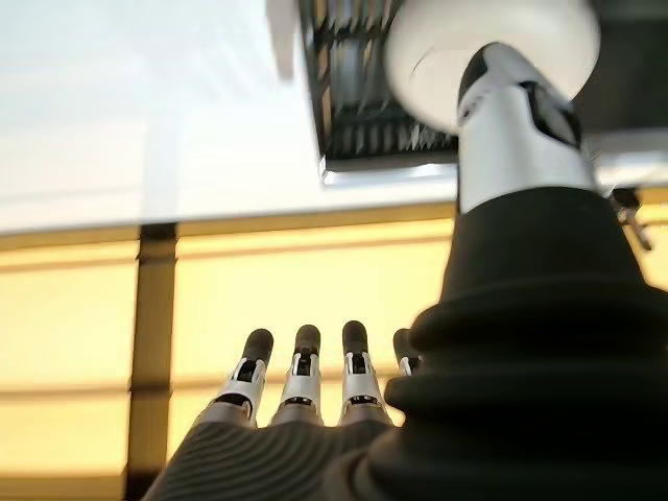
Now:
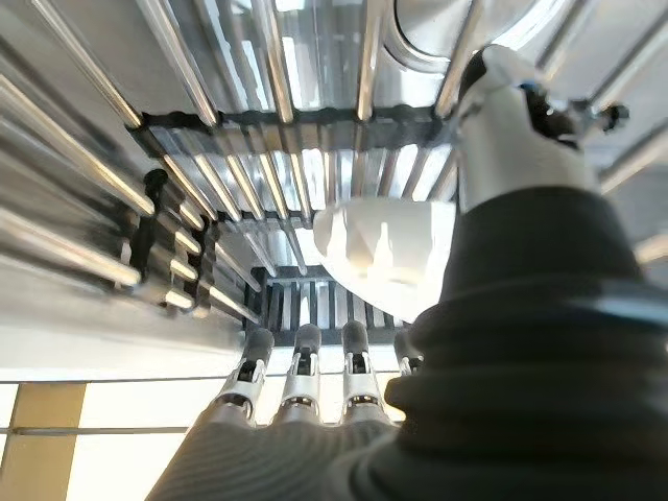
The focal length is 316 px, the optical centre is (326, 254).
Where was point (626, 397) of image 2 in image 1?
on the gripper
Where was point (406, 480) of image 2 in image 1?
on the gripper
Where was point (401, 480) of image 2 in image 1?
on the gripper
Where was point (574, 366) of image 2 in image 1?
on the gripper
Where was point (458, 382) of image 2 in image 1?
on the gripper
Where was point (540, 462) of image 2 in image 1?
on the gripper
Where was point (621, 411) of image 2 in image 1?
on the gripper
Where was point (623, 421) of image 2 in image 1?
on the gripper
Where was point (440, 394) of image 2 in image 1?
on the gripper
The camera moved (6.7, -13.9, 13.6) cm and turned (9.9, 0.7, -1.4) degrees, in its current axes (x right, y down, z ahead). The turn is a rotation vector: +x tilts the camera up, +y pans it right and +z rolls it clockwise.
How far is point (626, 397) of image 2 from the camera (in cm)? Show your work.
Same point in image 1: it moves with the camera, so can't triangulate
Depth by eye ≈ 4.0 cm
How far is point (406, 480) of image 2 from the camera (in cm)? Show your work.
Same point in image 1: it moves with the camera, so can't triangulate
Depth by eye ≈ 4.9 cm
